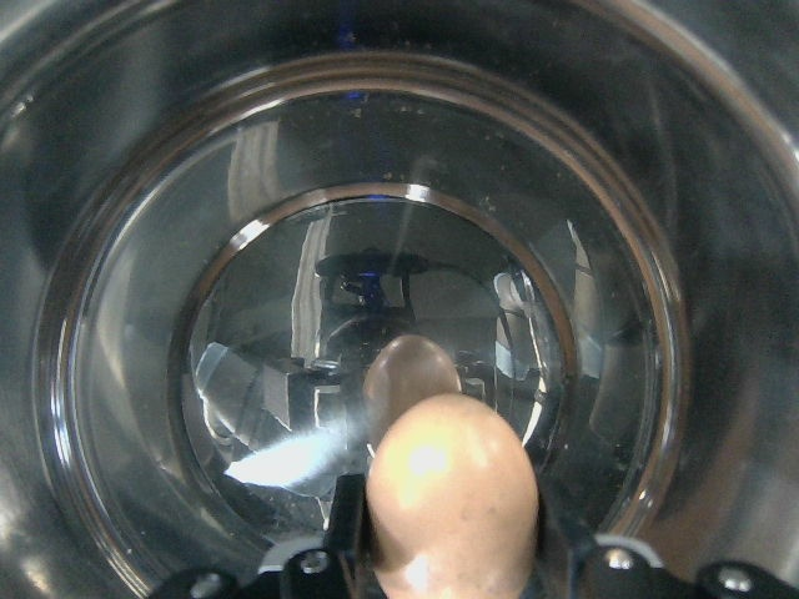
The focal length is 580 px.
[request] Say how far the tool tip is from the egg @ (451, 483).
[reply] Around 3.5 cm to the egg @ (451, 483).
